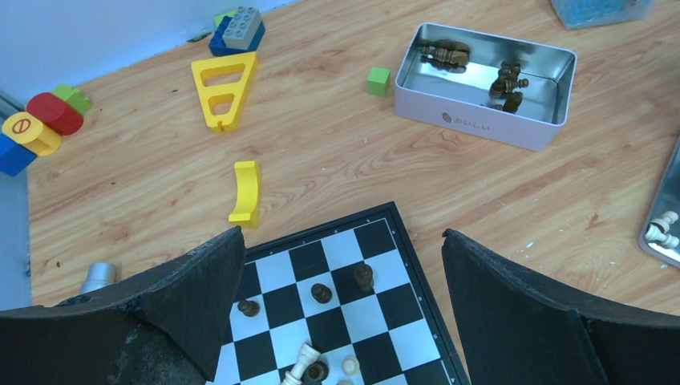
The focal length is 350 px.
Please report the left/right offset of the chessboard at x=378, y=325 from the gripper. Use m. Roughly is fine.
right 0.03 meters
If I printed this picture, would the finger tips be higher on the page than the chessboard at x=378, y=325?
yes
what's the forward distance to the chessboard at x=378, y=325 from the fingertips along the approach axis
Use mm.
28 millimeters
